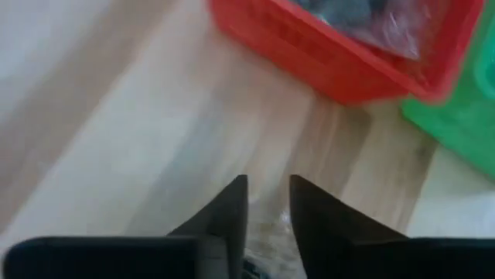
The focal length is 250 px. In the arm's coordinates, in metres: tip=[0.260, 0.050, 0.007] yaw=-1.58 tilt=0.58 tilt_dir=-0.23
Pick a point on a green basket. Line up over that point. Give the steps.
Green basket: pixel (459, 122)
Going straight down, the gripper lands at: (262, 188)
Error right in the picture: about 0.100 m
Error up in the picture: about 0.031 m
Picture right, in the arm's axes = (cos(yaw), sin(yaw)) = (cos(-1.58), sin(-1.58)) = (-0.009, -1.000)
Picture up, in the arm's axes = (-sin(yaw), cos(yaw)) = (1.000, -0.009)
Move = error right * picture right + error up * picture up = 0.100 * (-0.009, -1.000) + 0.031 * (1.000, -0.009) = (0.030, -0.100) m
New position = tip + move = (0.260, 0.050) + (0.030, -0.100) = (0.290, -0.050) m
Length of the move = sqrt(0.030^2 + (-0.100)^2) = 0.104 m
Lined up before moving (within 0.02 m)? 0.104 >= 0.02, so no
